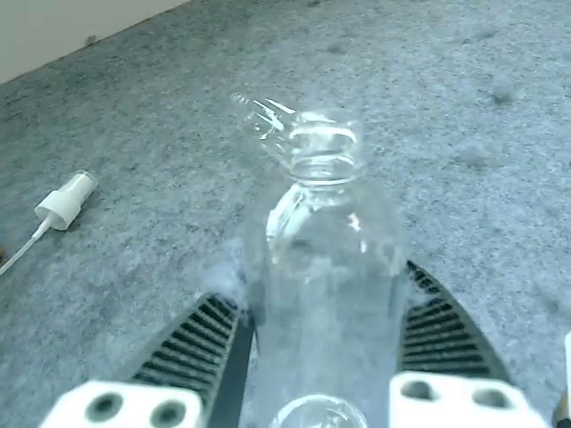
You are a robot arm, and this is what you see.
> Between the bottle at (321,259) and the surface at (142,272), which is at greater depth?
surface at (142,272)
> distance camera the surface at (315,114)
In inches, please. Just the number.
13.2
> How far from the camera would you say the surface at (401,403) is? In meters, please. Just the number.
0.072
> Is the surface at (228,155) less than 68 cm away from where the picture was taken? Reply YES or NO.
YES
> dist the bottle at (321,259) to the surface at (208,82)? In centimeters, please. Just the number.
31.2
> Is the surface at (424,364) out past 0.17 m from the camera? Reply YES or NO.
NO
